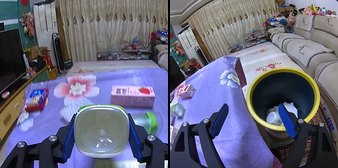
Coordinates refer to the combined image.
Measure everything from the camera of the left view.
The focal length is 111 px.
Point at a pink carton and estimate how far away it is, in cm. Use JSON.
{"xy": [132, 95], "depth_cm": 28.2}
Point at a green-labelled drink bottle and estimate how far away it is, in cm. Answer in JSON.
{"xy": [101, 132], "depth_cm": 8.8}
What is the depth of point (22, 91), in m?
1.30
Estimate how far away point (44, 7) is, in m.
1.70
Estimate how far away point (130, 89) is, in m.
0.30
